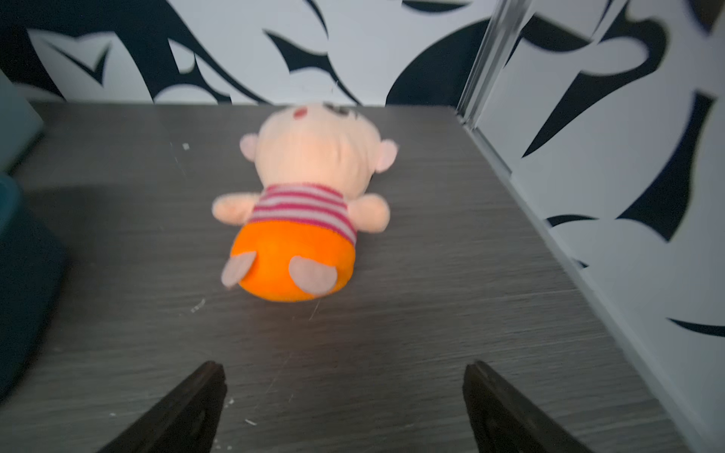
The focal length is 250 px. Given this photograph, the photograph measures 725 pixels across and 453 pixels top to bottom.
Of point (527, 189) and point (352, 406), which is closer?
point (352, 406)

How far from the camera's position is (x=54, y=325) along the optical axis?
17.9cm

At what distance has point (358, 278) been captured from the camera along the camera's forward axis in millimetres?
223

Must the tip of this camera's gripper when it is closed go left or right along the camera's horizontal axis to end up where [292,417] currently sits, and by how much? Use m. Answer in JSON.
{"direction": "left", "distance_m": 0.038}

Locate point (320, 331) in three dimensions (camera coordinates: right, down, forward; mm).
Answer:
(-23, 73, 192)

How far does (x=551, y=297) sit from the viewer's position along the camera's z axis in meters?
0.23

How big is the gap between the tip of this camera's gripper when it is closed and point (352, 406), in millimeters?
90

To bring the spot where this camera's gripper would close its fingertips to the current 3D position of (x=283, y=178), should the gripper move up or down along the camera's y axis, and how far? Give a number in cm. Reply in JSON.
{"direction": "up", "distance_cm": 8.7}

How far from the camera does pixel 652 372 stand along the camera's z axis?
0.637 ft

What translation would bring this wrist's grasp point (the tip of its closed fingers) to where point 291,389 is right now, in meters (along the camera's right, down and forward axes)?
(-0.041, 0.049, 0.073)

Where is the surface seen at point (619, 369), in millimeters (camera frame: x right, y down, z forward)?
(204, 101, 193)

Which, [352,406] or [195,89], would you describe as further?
[195,89]

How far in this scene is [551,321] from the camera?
213 mm

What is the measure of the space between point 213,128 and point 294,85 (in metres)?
0.14

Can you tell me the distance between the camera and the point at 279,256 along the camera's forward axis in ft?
0.52

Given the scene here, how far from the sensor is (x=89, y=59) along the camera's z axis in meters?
0.35

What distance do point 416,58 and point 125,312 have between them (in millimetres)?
476

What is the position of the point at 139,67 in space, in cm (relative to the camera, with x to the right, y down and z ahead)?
(-30.6, -21.7, 36.5)

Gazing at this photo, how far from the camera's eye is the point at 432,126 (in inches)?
15.89

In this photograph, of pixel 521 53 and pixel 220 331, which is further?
pixel 521 53

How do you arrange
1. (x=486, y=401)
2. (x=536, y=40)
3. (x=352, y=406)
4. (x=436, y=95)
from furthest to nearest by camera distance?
(x=436, y=95), (x=536, y=40), (x=352, y=406), (x=486, y=401)

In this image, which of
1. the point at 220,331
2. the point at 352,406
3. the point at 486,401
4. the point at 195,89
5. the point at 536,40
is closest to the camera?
the point at 486,401

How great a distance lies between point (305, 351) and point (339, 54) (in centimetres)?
39.4

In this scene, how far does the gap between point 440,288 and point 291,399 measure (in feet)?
0.47

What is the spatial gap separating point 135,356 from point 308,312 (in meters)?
0.12

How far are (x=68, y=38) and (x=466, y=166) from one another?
554 mm

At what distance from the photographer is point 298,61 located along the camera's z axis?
392mm
